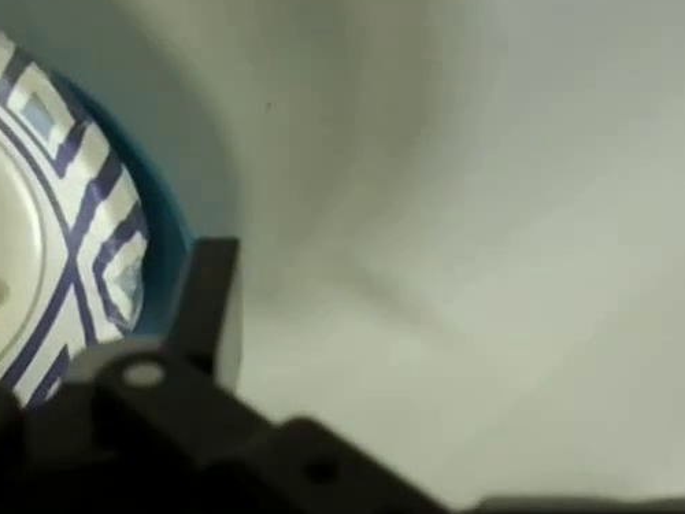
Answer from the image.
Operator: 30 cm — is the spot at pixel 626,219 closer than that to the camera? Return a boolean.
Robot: false
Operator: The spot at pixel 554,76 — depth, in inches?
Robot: 13.7 in
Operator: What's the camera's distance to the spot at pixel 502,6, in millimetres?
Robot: 335 mm
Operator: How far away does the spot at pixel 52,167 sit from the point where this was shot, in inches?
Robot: 10.2 in
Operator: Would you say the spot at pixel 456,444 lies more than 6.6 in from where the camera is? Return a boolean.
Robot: true
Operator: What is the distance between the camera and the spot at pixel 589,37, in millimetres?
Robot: 344 mm
